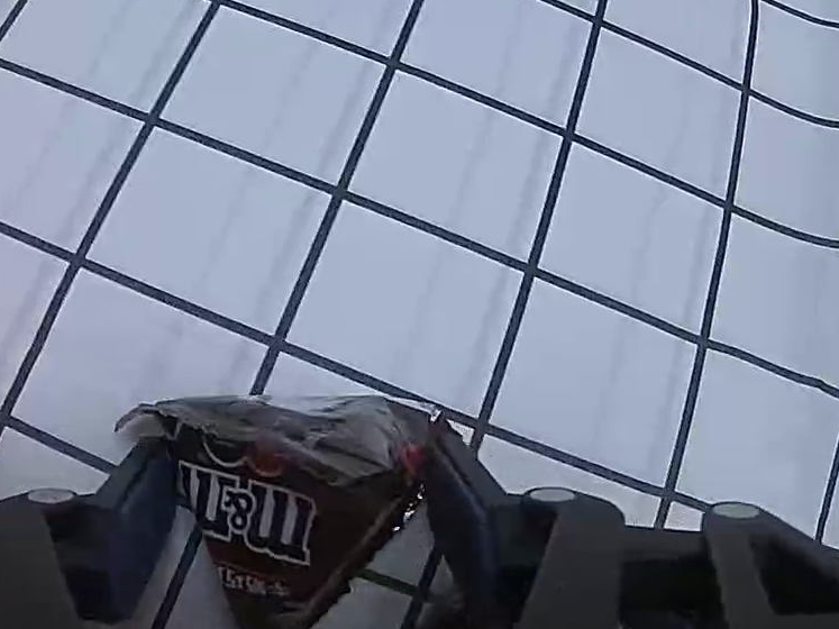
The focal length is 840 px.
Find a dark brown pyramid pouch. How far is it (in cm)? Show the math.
Position in the image: (294, 498)
Edges: (204, 542), (427, 423)
Span in the image = √((427 - 204)² + (542 - 423)²) = 253 px
Actual span ≈ 4.3 cm
Depth = focal length × actual span / span in the image = 840 × 4.3 / 253 = 14.3 cm
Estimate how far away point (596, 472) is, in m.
0.171
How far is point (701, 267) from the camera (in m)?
0.189
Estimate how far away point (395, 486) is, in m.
0.127
